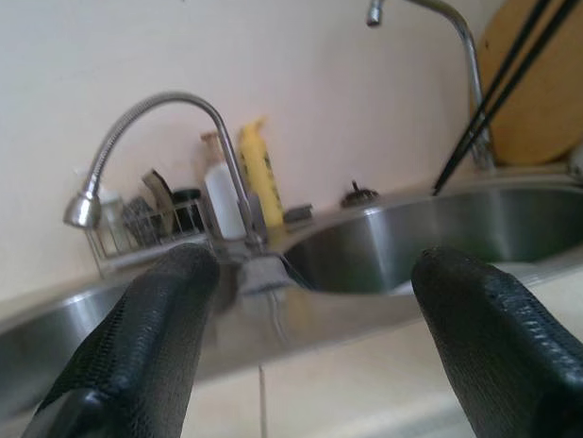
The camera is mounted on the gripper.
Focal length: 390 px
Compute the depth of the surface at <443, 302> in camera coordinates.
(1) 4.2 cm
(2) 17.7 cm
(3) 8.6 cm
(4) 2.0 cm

(3) 8.6 cm

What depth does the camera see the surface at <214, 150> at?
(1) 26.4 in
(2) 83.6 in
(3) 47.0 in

(1) 26.4 in

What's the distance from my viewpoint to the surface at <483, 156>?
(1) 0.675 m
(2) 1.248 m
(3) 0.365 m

(1) 0.675 m

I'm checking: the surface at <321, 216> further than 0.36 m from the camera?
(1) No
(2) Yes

(2) Yes

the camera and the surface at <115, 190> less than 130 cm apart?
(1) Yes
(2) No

(1) Yes

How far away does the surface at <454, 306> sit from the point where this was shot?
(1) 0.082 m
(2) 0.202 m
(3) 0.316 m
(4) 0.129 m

(1) 0.082 m

